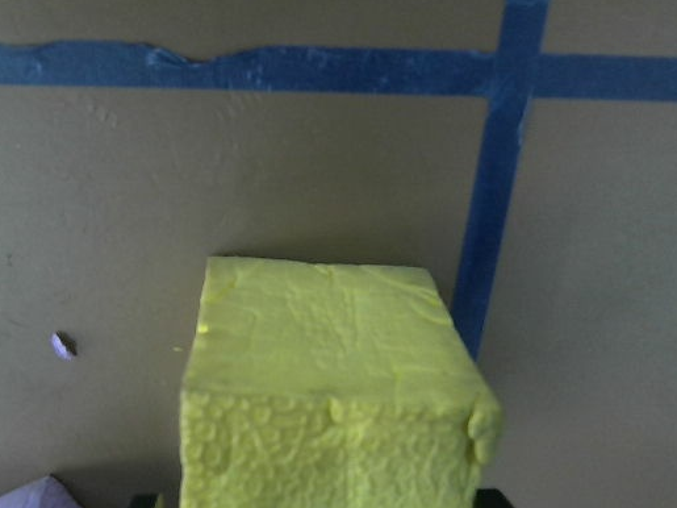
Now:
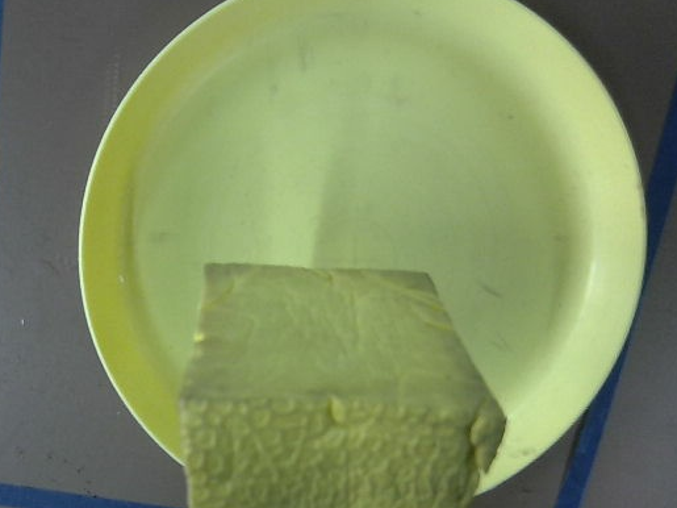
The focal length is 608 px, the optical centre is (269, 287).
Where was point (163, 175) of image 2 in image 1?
out of view
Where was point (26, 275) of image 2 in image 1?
out of view
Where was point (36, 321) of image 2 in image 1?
out of view
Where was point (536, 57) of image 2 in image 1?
out of view
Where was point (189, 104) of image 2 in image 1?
out of view
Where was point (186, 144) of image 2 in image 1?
out of view
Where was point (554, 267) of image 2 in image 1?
out of view
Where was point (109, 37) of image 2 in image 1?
out of view
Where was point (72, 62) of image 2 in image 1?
out of view
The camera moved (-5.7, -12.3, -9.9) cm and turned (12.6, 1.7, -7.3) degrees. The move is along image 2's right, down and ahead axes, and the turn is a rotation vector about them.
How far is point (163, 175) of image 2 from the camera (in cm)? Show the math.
Match in image 1: out of view, so can't triangulate
Depth ≈ 21.4 cm
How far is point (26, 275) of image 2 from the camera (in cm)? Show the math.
Match in image 1: out of view, so can't triangulate
Depth ≈ 22.5 cm
